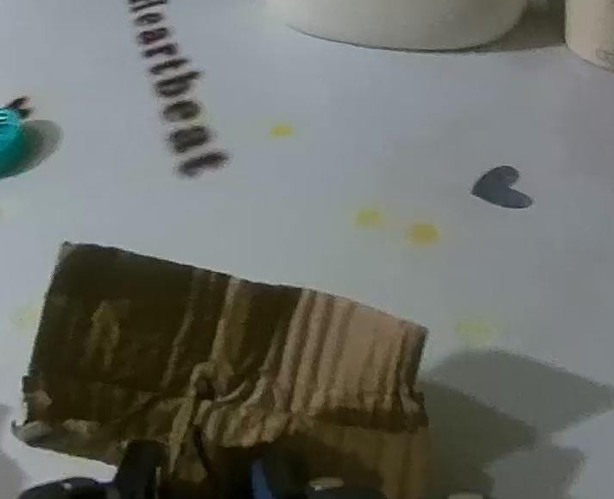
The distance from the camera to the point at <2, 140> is 13.2 in.
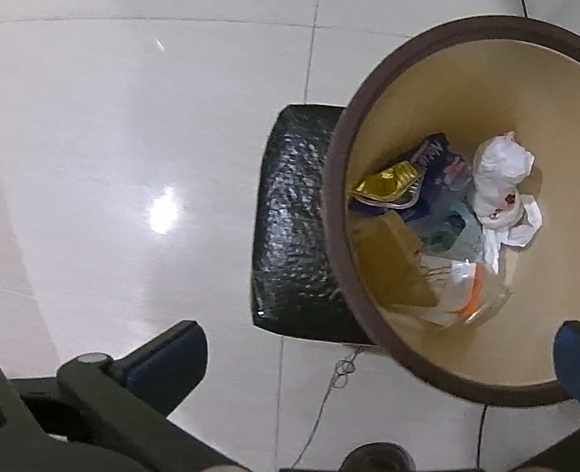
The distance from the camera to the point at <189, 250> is 31.7 in.
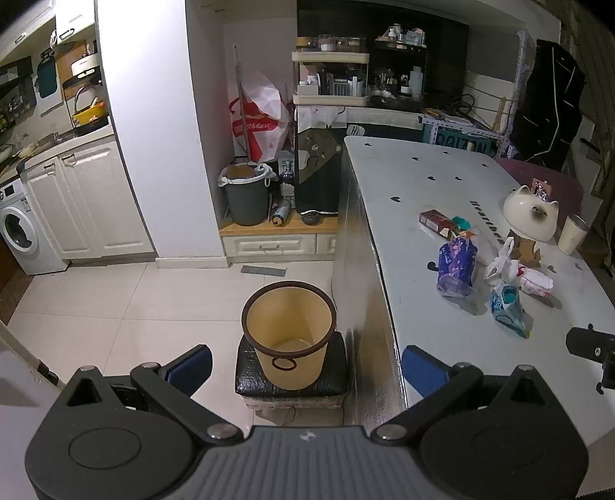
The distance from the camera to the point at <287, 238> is 58.2 in.
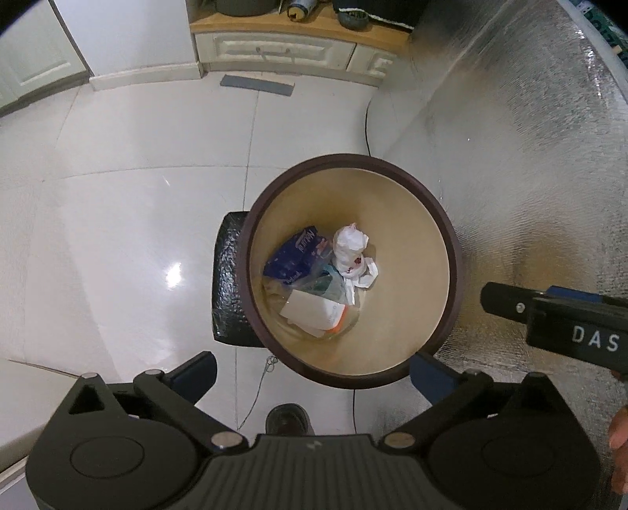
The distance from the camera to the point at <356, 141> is 33.1 in.
